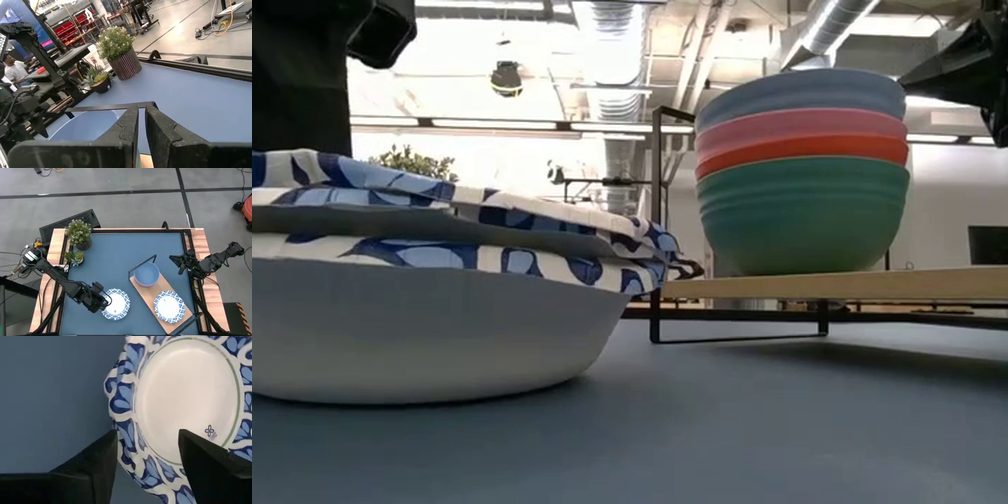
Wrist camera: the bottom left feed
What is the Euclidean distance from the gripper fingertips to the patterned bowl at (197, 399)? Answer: 3.8 inches
